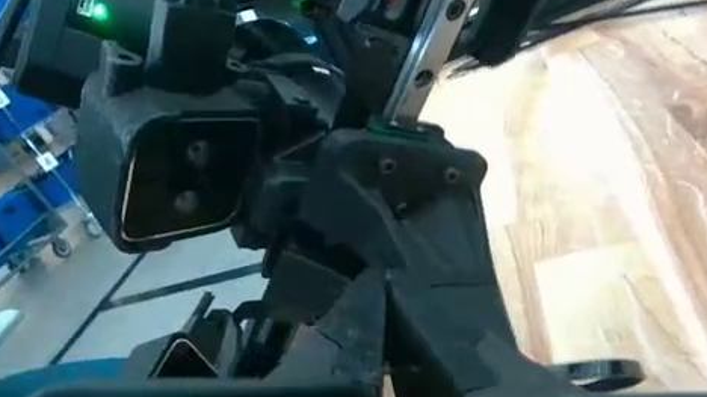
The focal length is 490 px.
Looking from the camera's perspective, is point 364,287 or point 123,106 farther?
point 123,106

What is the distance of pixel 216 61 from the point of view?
150 millimetres

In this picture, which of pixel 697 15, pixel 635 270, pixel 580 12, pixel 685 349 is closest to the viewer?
pixel 685 349

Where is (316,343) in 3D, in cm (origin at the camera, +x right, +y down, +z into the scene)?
(-0.5, 2.1, 6.9)

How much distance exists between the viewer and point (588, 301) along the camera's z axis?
196 mm

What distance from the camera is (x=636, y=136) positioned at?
0.270 metres

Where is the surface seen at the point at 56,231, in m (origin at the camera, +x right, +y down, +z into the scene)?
(-1.821, 0.204, 2.916)

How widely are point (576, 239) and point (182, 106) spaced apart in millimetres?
181

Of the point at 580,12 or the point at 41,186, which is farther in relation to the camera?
the point at 41,186

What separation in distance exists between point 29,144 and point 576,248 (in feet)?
10.738

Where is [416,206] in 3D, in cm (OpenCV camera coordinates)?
(1.8, 0.2, 14.4)

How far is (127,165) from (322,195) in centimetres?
5.5

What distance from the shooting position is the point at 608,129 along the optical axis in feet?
0.948

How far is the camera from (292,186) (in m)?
0.148

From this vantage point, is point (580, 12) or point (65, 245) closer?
point (580, 12)

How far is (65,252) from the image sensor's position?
289.5 centimetres

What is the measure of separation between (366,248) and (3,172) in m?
3.332

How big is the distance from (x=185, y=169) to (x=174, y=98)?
21mm

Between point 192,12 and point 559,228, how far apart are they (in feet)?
0.615

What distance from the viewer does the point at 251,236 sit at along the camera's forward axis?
163 mm

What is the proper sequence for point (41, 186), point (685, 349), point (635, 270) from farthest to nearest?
point (41, 186) → point (635, 270) → point (685, 349)

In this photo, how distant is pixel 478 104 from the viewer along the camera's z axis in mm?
396

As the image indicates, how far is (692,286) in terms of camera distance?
182mm
